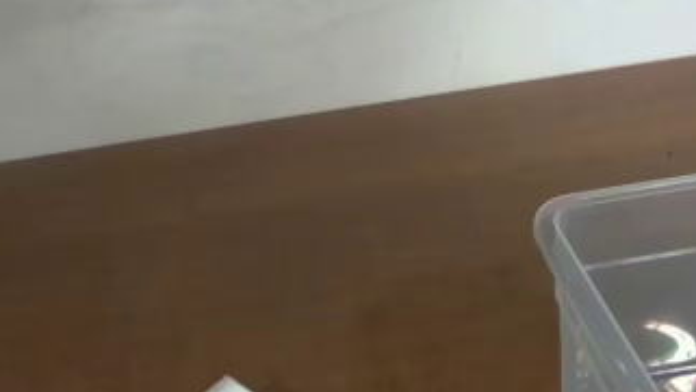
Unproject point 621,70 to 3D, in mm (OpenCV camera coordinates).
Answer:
(242, -111, 622)

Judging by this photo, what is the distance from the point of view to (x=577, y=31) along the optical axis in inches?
24.07

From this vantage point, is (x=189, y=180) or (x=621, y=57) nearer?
(x=189, y=180)

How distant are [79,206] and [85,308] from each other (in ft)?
0.434

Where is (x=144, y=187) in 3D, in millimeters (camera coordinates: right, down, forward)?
(-156, -7, 541)

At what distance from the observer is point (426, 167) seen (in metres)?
0.513

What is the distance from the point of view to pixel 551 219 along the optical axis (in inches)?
10.25

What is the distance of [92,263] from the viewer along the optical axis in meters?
0.458

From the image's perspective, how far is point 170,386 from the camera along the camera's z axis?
13.83 inches

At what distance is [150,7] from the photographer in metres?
0.568

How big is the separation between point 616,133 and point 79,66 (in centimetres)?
43.2

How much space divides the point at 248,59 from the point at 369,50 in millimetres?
103

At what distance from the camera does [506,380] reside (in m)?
0.326

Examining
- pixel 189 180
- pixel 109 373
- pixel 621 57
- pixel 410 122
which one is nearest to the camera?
pixel 109 373

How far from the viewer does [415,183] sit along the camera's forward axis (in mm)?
496

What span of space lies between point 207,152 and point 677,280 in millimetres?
394

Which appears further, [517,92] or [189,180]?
[517,92]

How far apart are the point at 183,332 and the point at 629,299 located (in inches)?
9.06

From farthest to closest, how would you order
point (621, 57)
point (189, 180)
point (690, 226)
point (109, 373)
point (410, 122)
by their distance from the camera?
point (621, 57) > point (410, 122) > point (189, 180) > point (109, 373) > point (690, 226)

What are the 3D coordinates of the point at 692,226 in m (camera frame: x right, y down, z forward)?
(0.135, 0.012, 0.273)

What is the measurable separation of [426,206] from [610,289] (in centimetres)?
19.3

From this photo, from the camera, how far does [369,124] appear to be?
1.932 feet

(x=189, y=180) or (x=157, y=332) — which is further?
(x=189, y=180)
